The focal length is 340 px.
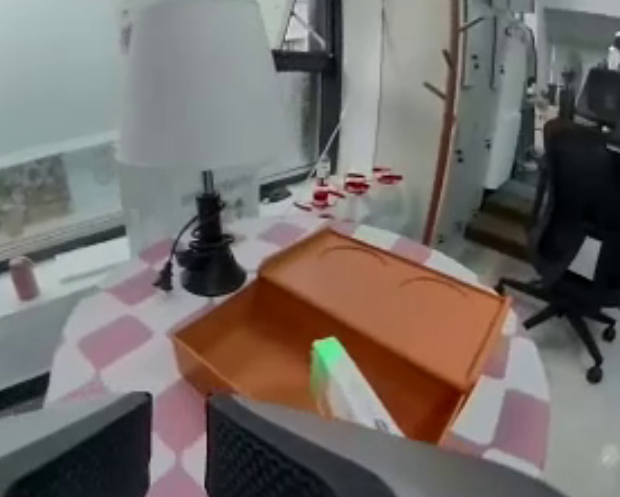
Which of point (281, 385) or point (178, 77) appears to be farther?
point (281, 385)

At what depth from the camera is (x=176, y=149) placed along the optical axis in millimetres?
299

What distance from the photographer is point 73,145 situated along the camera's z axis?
1016 mm

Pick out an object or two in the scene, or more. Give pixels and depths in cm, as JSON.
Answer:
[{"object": "package", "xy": [353, 383], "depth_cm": 25.7}]

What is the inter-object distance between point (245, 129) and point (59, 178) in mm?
1167

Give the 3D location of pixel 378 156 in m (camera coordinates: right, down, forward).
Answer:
(0.402, -0.513, 1.988)

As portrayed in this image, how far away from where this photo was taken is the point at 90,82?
0.982m

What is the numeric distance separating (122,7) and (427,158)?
1.581 metres

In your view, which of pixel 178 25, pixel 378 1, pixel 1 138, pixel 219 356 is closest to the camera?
pixel 178 25

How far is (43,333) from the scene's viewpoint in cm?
85.0

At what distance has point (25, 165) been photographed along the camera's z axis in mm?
926

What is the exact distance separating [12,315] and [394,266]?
1047mm

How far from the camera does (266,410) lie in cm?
9.8

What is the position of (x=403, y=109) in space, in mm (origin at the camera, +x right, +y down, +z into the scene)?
(516, -711, 1795)

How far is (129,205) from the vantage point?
32.73 inches

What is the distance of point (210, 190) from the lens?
42.4 cm

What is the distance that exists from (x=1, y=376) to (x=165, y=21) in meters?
1.197

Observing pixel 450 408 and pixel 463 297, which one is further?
pixel 463 297
